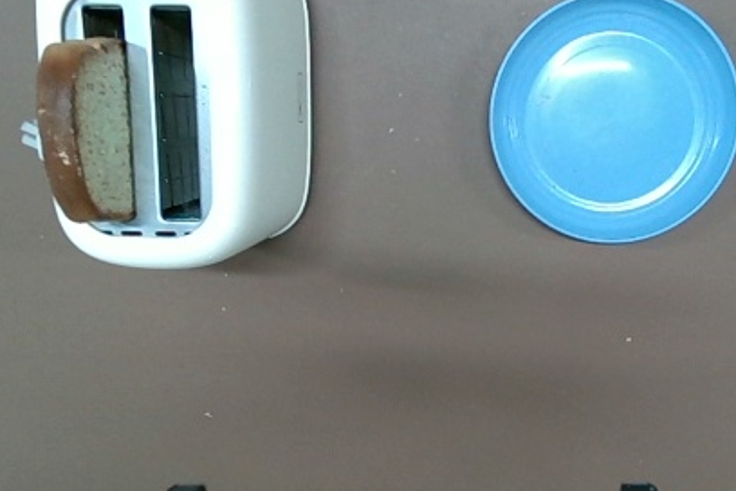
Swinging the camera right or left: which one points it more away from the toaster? right
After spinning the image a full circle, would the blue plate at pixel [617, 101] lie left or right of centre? right
